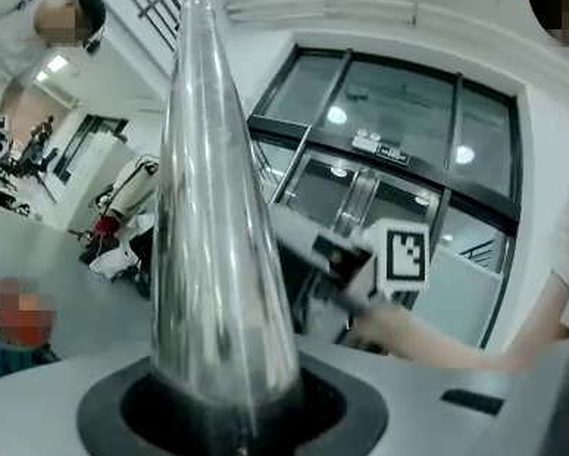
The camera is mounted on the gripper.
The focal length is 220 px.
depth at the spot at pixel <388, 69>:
305 centimetres
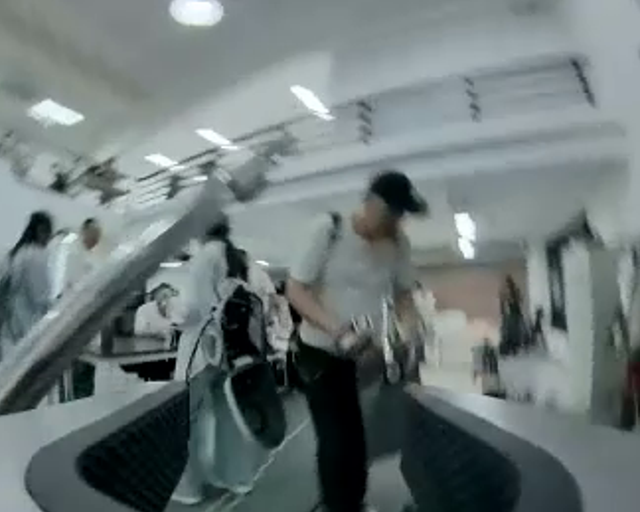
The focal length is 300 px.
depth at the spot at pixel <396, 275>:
126 centimetres
